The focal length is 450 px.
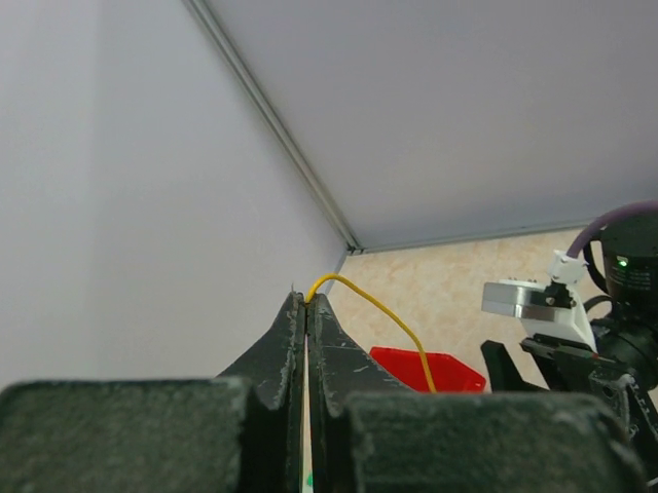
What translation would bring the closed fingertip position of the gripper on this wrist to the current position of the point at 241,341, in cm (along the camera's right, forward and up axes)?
(-17.0, 73.7, -17.2)

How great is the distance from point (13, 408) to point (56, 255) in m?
0.704

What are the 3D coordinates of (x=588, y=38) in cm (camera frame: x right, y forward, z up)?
(39.0, 68.2, 31.4)

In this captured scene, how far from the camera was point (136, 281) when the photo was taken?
0.722m

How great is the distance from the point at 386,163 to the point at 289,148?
0.227 meters

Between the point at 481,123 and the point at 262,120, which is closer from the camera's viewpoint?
the point at 481,123

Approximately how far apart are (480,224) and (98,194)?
0.771 metres

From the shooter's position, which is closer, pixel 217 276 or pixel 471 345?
pixel 471 345

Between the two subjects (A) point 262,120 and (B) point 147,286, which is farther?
(A) point 262,120

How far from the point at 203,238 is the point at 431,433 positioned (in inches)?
33.25

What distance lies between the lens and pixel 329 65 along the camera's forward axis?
87.5cm

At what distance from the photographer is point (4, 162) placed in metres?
0.586

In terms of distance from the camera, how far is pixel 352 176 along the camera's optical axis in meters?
1.050

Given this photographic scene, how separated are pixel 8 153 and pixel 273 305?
563 millimetres

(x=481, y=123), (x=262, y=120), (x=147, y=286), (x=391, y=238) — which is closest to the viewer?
(x=147, y=286)

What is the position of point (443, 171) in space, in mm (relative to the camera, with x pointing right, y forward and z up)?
(239, 944, 159)

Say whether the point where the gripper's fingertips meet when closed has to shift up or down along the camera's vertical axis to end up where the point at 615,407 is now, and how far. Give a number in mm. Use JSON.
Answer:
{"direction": "down", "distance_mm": 80}

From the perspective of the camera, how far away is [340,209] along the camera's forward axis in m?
1.142

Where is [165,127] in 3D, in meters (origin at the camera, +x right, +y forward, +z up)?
(-0.301, 0.796, 0.217)

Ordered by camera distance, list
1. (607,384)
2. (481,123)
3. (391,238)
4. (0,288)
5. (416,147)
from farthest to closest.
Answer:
(391,238) > (416,147) > (481,123) > (0,288) > (607,384)

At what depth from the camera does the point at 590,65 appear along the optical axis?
707 millimetres

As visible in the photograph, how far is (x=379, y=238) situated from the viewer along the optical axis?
1.158 metres

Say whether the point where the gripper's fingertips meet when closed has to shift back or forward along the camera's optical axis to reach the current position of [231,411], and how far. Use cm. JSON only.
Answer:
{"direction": "back", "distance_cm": 11.6}

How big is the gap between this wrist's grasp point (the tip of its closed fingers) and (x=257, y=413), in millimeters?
109

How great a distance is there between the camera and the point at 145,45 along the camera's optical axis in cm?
78.5

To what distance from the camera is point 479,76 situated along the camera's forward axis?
2.562 ft

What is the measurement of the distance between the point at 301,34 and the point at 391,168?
0.335 metres
